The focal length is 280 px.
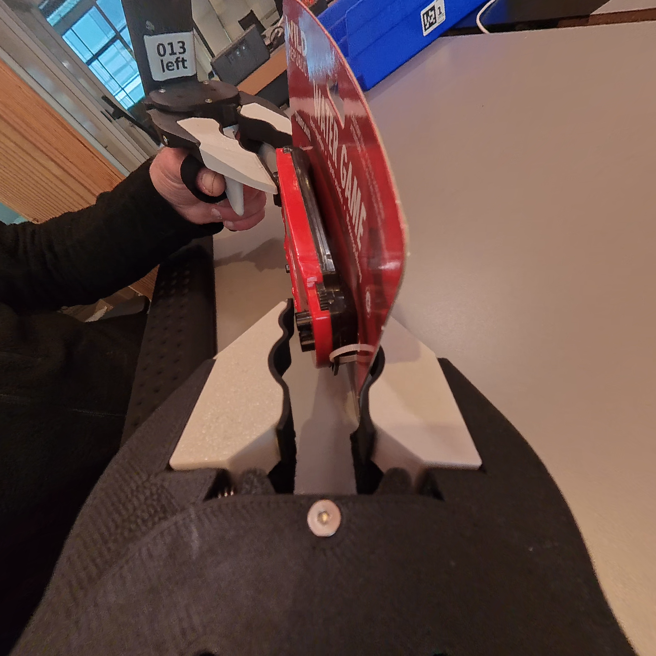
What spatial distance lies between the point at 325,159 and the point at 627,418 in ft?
0.577

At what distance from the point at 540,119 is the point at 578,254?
0.167 meters

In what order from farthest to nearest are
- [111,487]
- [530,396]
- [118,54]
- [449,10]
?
[118,54]
[449,10]
[530,396]
[111,487]

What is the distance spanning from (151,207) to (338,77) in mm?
309

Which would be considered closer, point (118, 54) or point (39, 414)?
point (39, 414)

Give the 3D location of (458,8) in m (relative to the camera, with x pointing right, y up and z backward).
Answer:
(0.214, 0.525, -0.453)

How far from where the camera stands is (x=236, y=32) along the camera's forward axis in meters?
4.723

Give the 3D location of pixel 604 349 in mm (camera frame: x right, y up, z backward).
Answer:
(137, -11, -136)

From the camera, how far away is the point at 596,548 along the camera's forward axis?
105 millimetres

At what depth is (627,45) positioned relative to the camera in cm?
24.6

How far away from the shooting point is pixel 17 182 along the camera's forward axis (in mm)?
570

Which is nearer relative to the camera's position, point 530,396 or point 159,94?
point 530,396

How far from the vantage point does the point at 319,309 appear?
118 mm

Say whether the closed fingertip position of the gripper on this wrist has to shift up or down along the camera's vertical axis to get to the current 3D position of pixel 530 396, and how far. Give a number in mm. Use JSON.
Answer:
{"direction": "down", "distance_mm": 49}

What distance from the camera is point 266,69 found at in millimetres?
635

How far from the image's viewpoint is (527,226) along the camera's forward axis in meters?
0.194

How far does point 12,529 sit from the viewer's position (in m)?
0.218

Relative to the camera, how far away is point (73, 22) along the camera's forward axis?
4.089m

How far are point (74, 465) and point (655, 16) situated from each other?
0.673m

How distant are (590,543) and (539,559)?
0.315 feet

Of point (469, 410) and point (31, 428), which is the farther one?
point (31, 428)

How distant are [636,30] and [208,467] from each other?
1.543ft

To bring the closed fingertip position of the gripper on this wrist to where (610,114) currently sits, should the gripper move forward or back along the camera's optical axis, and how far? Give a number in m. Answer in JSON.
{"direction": "forward", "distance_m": 0.060}

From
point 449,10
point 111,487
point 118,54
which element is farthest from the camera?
point 118,54

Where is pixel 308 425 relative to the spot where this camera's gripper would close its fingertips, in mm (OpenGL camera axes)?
(-14, -82, -37)

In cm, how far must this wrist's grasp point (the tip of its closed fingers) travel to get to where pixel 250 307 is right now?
16.9

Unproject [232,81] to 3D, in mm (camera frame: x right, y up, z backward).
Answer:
(-225, 580, -648)
